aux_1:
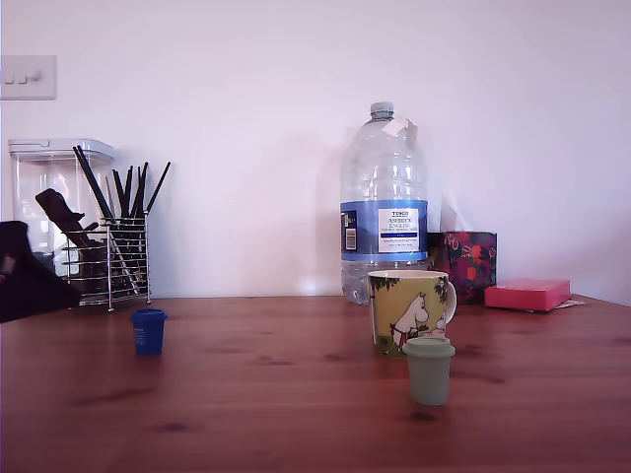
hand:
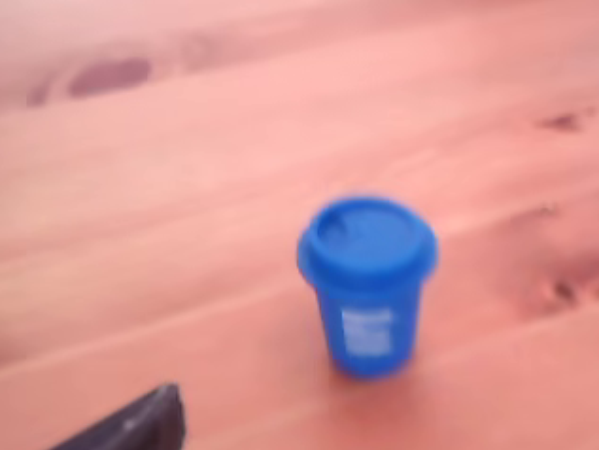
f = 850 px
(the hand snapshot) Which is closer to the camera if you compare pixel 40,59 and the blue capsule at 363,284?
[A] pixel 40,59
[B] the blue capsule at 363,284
B

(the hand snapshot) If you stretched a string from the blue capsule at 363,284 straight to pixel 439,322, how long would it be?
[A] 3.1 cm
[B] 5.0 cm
B

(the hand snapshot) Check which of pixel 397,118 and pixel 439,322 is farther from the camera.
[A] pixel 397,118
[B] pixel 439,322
A

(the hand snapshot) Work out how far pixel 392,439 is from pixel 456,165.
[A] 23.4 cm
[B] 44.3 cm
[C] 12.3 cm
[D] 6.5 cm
C

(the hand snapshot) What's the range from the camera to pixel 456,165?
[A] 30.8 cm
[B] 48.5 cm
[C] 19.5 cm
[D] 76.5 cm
A

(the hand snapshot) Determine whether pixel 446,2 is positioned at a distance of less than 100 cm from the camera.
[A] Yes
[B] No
A

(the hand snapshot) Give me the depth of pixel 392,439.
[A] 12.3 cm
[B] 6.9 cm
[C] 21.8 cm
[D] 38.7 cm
C

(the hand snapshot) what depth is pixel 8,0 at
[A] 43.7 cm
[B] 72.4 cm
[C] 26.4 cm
A

